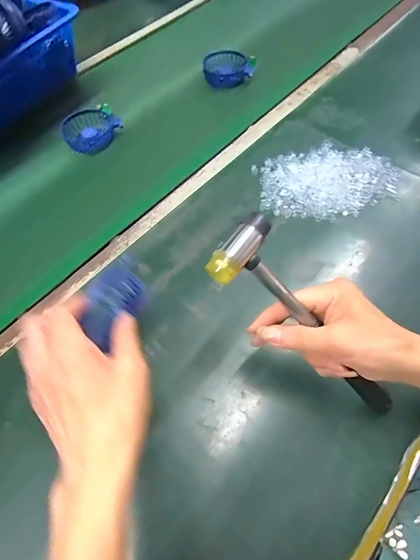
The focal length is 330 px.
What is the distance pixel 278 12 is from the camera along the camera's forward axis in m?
1.429

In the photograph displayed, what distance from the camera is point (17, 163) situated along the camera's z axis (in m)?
0.730

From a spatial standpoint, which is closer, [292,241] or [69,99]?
[292,241]

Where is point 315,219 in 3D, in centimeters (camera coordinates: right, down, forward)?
(15.1, -8.7, 47.2)

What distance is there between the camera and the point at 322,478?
325mm

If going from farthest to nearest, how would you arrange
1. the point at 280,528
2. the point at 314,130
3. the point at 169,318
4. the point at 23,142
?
the point at 23,142
the point at 314,130
the point at 169,318
the point at 280,528

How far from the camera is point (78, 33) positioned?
0.906m

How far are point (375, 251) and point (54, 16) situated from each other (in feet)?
2.275

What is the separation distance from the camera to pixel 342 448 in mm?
333

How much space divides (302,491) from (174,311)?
0.758ft

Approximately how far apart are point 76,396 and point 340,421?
0.875 feet

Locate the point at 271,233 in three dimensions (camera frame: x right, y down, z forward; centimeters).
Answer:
(8.6, -6.5, 45.7)

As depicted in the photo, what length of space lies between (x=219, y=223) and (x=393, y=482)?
357 millimetres

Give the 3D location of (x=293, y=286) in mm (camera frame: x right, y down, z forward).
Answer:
(106, 8, 418)

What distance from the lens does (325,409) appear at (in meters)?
0.349

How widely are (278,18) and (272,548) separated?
6.014 feet

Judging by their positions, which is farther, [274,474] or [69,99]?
[69,99]

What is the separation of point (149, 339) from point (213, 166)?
300mm

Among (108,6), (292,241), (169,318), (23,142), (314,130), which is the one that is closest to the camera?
(169,318)

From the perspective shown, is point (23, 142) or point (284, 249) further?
point (23, 142)

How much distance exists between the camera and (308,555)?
29.9 centimetres

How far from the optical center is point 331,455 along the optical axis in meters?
0.332

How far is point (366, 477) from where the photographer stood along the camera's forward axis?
12.57 inches
